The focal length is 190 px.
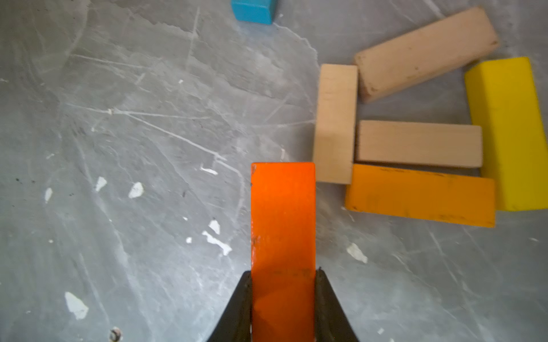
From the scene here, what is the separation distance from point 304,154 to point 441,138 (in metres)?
0.089

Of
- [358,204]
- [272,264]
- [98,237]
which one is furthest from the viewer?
[98,237]

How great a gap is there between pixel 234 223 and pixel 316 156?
0.074 meters

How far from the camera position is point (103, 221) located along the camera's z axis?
5.77 inches

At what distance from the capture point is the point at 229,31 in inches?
6.06

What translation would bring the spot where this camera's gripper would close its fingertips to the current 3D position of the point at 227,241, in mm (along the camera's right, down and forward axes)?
(-39, -4, 45)

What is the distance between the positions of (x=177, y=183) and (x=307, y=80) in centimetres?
12.2

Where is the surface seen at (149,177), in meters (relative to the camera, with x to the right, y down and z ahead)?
(-0.100, 0.004, 0.147)

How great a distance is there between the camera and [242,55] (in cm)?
15.1

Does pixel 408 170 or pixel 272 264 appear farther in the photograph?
pixel 408 170

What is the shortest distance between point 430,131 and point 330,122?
0.216 feet

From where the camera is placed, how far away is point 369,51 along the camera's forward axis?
0.428 ft

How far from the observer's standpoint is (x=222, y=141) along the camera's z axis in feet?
0.480

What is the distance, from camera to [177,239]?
142 millimetres

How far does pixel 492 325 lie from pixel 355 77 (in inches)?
7.02

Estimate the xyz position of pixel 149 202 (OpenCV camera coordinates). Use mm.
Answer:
(-99, 21, 146)

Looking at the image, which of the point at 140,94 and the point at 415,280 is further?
the point at 140,94

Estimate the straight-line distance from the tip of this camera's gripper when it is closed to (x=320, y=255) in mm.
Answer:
49

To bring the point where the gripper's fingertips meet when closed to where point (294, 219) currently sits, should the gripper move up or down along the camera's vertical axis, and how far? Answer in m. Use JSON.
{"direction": "up", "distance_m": 0.032}

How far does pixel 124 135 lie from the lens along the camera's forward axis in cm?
15.1

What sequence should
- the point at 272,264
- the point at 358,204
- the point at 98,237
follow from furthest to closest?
the point at 98,237
the point at 358,204
the point at 272,264

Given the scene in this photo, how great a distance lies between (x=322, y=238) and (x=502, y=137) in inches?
5.05

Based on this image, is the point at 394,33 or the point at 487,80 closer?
the point at 487,80

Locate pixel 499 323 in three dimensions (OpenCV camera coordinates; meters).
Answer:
(0.145, 0.093, 0.126)

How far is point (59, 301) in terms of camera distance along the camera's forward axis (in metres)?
0.144

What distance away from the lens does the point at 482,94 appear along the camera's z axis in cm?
12.6

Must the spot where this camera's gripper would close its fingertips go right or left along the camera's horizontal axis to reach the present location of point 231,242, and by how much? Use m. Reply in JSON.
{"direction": "left", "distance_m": 0.036}
